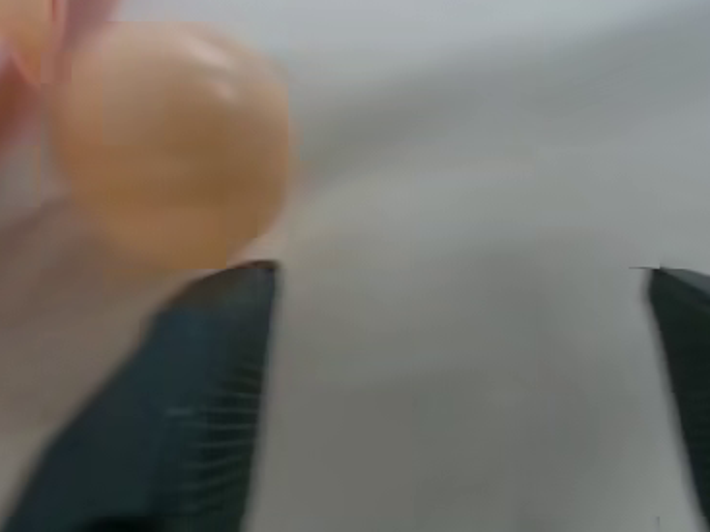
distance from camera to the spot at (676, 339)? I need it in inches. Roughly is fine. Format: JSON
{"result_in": 4}
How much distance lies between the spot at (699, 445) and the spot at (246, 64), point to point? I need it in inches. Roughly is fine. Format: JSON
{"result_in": 3}
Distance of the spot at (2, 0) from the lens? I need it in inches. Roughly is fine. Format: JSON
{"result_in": 5}
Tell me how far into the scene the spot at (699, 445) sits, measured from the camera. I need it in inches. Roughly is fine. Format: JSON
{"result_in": 3}
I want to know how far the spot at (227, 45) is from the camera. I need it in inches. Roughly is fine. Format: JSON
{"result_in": 5}
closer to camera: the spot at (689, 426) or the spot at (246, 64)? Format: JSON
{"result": "spot at (689, 426)"}
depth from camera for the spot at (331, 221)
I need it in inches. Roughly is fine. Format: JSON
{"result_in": 5}
